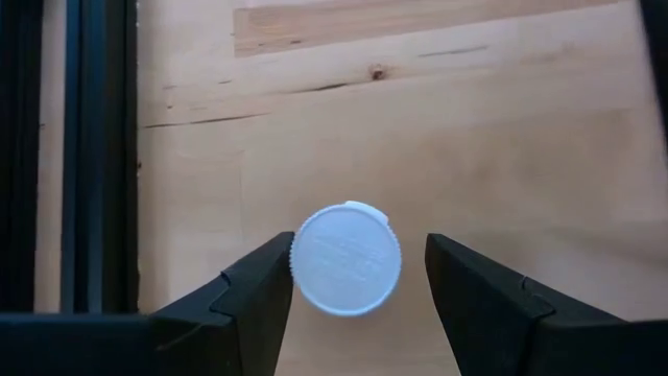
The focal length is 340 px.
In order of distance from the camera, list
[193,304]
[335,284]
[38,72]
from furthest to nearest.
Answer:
[38,72]
[335,284]
[193,304]

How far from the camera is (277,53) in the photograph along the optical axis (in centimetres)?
16.6

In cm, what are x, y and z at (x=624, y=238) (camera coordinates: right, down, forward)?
(11.4, 1.9, 13.1)

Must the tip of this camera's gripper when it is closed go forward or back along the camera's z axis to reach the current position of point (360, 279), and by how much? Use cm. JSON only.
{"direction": "back", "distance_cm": 2.7}

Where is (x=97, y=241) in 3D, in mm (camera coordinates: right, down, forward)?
(-105, 23, 148)

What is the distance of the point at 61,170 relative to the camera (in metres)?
0.172

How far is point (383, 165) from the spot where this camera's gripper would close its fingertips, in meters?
0.054

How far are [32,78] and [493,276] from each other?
9.28 inches

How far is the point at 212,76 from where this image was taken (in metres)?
0.168

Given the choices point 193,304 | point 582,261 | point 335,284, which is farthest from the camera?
point 582,261

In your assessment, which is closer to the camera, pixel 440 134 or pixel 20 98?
pixel 440 134

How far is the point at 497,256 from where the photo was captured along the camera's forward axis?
139 mm

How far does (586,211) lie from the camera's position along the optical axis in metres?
0.135

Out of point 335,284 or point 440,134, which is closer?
point 335,284

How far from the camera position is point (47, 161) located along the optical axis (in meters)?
0.174

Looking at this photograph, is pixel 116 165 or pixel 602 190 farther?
pixel 116 165

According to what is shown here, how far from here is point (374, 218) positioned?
0.085 metres

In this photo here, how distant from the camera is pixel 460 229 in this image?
143 millimetres

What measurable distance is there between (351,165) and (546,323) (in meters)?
0.108

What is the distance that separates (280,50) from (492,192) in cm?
11.9

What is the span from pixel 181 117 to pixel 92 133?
3.9 cm

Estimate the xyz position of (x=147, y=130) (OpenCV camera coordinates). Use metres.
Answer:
(-0.095, -0.031, 0.170)

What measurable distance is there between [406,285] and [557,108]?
9.8 centimetres

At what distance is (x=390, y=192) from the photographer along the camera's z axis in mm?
150

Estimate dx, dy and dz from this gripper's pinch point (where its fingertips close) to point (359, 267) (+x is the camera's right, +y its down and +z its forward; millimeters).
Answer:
(-4, 0, -26)

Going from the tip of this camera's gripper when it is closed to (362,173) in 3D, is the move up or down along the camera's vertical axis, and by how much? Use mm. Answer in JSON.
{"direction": "up", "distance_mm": 27}
